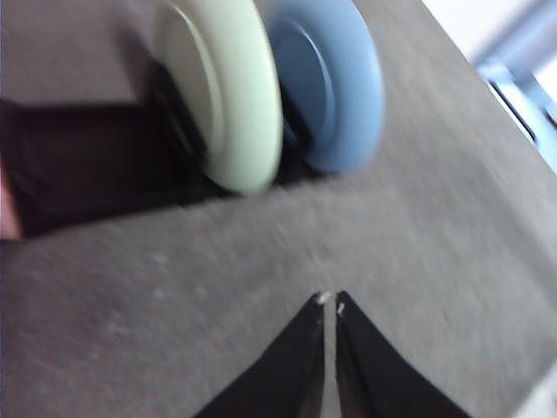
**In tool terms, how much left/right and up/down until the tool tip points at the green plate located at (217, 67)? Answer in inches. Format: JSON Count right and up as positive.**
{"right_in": -3.0, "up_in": 1.8}

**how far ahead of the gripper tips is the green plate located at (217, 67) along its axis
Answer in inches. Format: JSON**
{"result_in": 8.3}

